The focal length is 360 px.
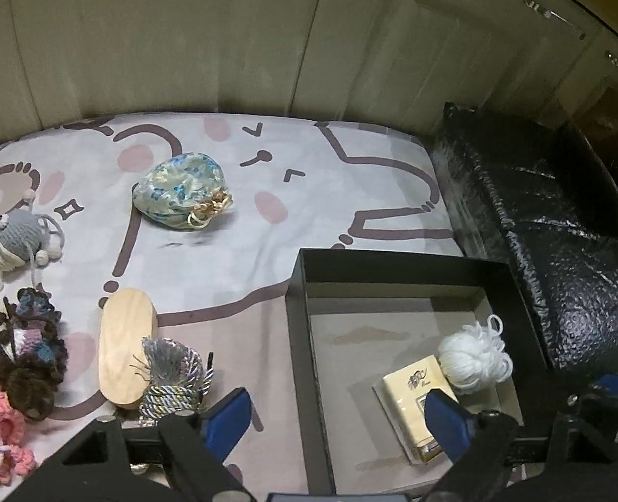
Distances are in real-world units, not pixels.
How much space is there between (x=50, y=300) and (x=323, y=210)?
0.284 meters

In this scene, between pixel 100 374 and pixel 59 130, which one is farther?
pixel 59 130

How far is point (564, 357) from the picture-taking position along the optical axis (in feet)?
0.834

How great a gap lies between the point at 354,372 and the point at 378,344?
0.114 ft

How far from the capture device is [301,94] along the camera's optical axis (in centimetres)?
43.2

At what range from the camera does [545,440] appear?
2.78 inches

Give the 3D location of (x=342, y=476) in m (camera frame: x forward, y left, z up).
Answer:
(0.230, -0.023, -0.165)

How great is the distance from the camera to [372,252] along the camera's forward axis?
27.5 centimetres

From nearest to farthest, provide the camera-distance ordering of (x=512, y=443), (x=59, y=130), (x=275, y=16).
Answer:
(x=512, y=443)
(x=275, y=16)
(x=59, y=130)

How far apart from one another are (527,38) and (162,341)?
1.674 ft

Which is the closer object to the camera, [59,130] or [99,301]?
[99,301]

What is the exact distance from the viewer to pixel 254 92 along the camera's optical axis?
0.419 meters

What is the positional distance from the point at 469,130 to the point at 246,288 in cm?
31.8

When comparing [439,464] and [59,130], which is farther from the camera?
[59,130]

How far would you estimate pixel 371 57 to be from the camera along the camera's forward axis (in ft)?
1.273

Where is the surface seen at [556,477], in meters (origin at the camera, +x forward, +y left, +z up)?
(0.050, -0.050, -0.044)

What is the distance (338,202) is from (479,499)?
0.349 m

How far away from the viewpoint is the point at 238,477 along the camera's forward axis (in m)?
0.219

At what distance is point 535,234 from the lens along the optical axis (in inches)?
12.47

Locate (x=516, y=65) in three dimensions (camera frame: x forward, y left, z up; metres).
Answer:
(0.382, -0.262, 0.262)

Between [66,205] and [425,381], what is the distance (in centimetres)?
39.2

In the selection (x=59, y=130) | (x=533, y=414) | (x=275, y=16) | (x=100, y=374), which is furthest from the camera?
(x=59, y=130)

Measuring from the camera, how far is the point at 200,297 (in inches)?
11.64
